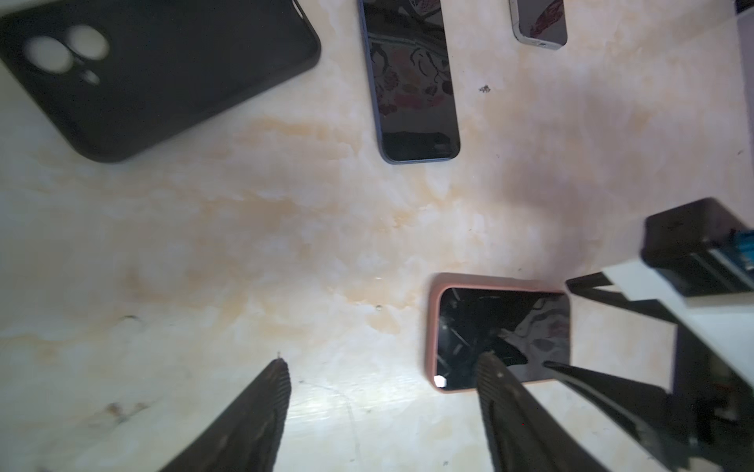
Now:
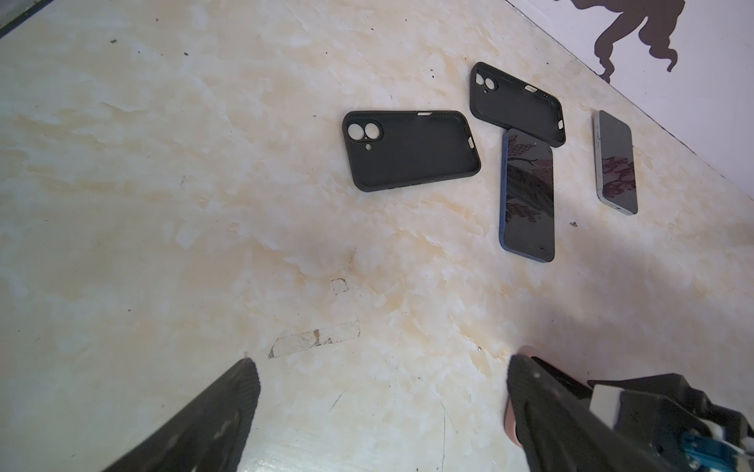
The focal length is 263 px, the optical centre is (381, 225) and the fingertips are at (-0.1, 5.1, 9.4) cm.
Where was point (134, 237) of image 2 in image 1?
out of view
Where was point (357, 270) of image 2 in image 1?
[152, 291]
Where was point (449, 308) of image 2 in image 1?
[323, 277]
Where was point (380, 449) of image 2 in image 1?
out of view
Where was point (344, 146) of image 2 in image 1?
[27, 91]
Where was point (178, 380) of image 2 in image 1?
out of view
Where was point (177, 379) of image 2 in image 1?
out of view
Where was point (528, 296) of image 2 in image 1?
[435, 213]
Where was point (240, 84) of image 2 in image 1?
out of view
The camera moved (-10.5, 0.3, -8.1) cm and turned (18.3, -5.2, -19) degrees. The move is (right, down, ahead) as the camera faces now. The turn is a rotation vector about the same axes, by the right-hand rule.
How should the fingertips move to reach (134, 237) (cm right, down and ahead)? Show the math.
In image 1: out of view, so can't triangulate
Depth ≈ 18.1 cm
Right of the camera = (x − centre x) × depth / focal length = (134 − 381) × 18.1 / 263 = -17.0 cm
Down from the camera = (y − centre y) × depth / focal length = (237 − 225) × 18.1 / 263 = 0.8 cm
From the fingertips = (right, down, depth) − fingertips = (-17.0, 0.8, 18.1) − (-0.1, 5.1, 9.4) = (-16.9, -4.3, 8.7) cm
Is that point where the fingertips would close? no
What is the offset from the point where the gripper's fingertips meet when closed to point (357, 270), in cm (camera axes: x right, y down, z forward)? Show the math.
In image 1: (152, 291)
Lens distortion: small
With the camera's turn undone = (152, 291) rotated by (-18.3, 5.2, 19) degrees = (151, 300)
Shift in x = 151 − 357 = -206 px
Pixels from centre = 151 − 381 = -230 px
Depth = (focal length × move right − pixels from centre × move ahead) / shift = (263 × (-10.5) − (-230) × (-8.1)) / (-206) = (-2761.5 − 1863) / (-206) = -4624.5 / (-206) = 22.4 cm
Right of the camera ≈ -2.0 cm
Down from the camera ≈ 3.6 cm
From the fingertips = (right, down, depth) − fingertips = (-2.0, 3.6, 22.4) − (-0.1, 5.1, 9.4) = (-1.9, -1.5, 13.0) cm
Is that point where the fingertips would close? no
